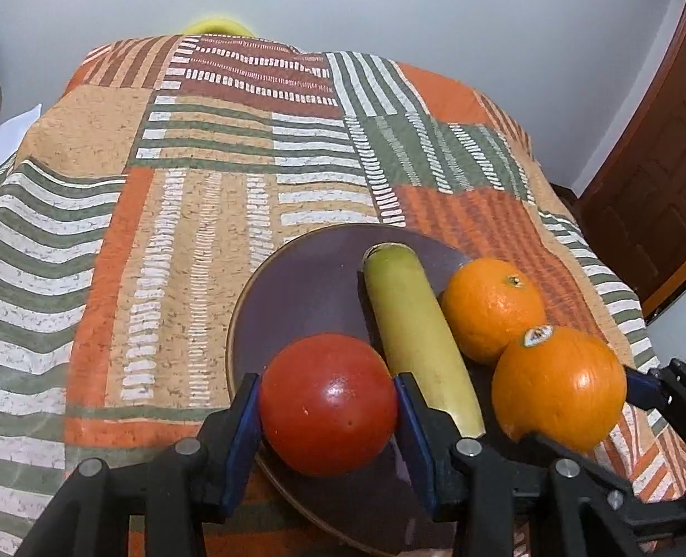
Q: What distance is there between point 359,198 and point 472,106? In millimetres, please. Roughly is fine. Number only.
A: 287
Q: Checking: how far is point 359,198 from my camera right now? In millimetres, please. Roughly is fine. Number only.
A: 267
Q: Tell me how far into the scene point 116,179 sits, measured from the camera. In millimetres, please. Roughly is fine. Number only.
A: 205
